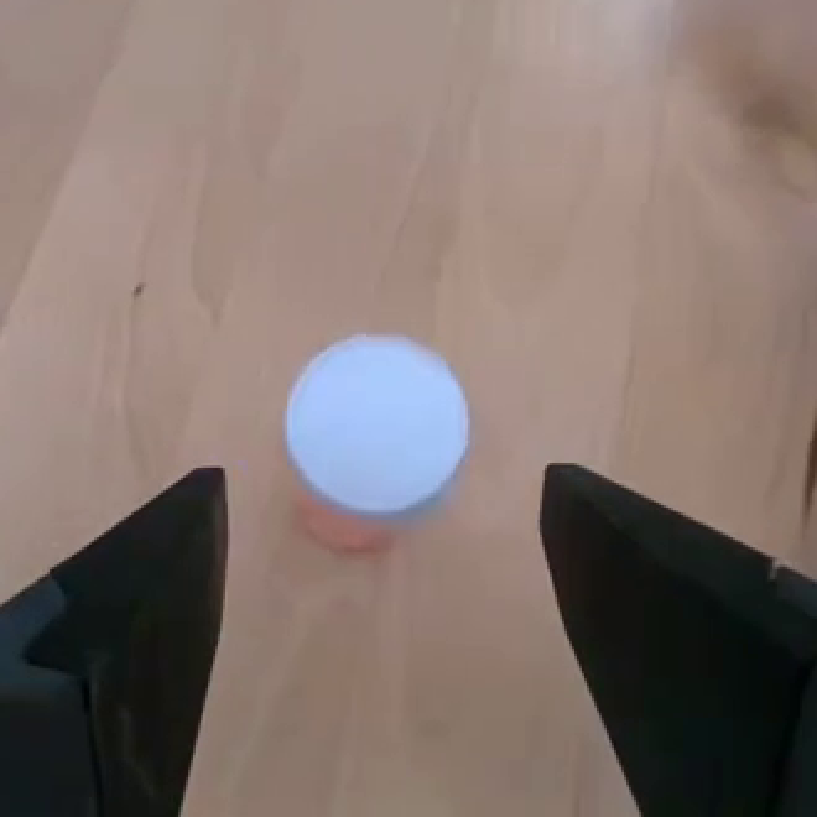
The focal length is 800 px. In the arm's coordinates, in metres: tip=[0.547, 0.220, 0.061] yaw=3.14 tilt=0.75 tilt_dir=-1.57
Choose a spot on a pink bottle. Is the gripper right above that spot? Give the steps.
Pink bottle: at (377, 436)
Going straight down, the gripper lands at: (398, 508)
Gap right in the image ≈ -0.003 m
Gap up in the image ≈ 0.010 m
Image right, in the arm's axes = (cos(yaw), sin(yaw)) = (cos(3.14), sin(3.14)) = (-1.000, 0.002)
Image up, in the arm's axes = (-sin(yaw), cos(yaw)) = (-0.002, -1.000)
Move = gap right × image right + gap up × image up = -0.003 × (-1.000, 0.002) + 0.010 × (-0.002, -1.000) = (0.003, -0.010) m
New position = tip + move = (0.547, 0.220) + (0.003, -0.010) = (0.550, 0.210) m
Length of the move = √(0.003² + (-0.010)²) = 0.010 m
Lined up (within 0.02 m)? 0.010 < 0.02, so yes
